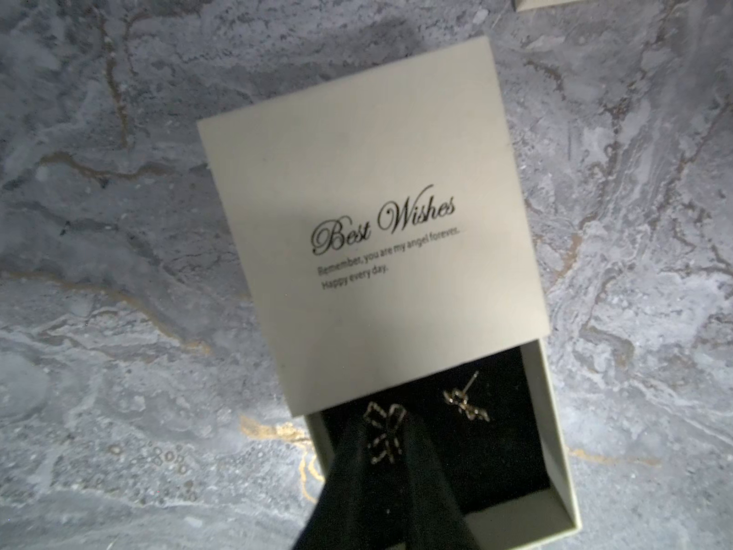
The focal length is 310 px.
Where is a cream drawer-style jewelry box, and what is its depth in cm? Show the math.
Position in the image: (364, 170)
Opposite edges: (275, 359), (539, 281)
Apparent size = sqrt((539 - 275)**2 + (359 - 281)**2) = 275 px
Real size ~ 7.7 cm
Distance from the camera = focal length * real size / apparent size = 310 * 7.7 / 275 = 8.7 cm
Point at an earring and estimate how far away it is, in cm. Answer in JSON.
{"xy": [456, 396], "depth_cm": 12.0}
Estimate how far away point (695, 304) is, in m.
0.129
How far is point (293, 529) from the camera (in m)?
0.130
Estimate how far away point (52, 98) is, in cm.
10.9
